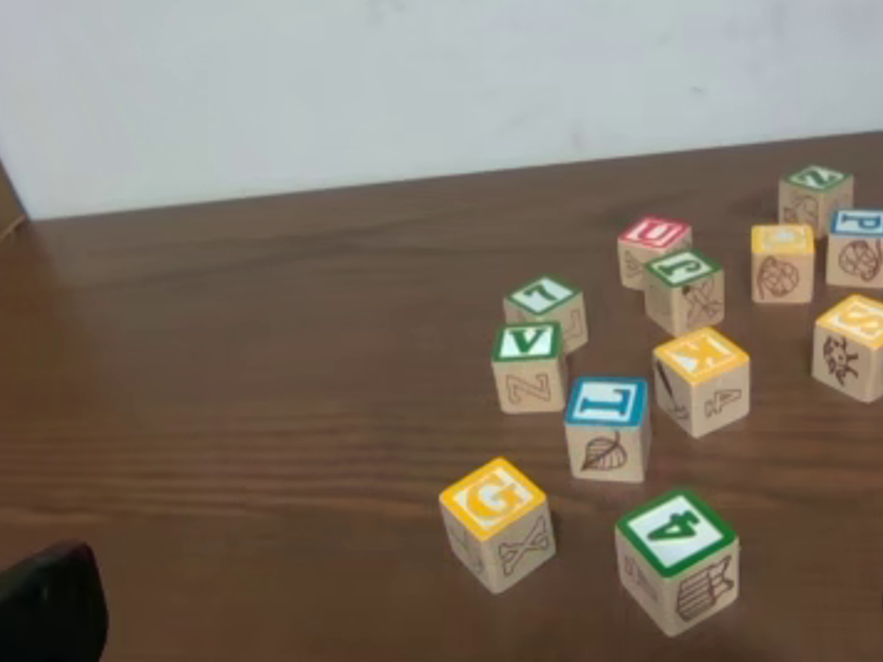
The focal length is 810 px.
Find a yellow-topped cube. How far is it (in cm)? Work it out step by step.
Location: (866, 328)
Opposite edges: (846, 393), (877, 301)
Apparent size = sqrt((877 - 846)**2 + (393 - 301)**2) = 97 px
Real size ~ 4.2 cm
Depth = focal length * real size / apparent size = 810 * 4.2 / 97 = 35.1 cm
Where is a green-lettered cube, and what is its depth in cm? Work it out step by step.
Location: (678, 549)
Opposite edges: (648, 504), (710, 614)
Apparent size = sqrt((710 - 648)**2 + (614 - 504)**2) = 126 px
Real size ~ 4.0 cm
Depth = focal length * real size / apparent size = 810 * 4.0 / 126 = 25.7 cm
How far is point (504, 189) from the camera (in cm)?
59.2
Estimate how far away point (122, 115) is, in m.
0.645
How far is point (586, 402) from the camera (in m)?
0.327
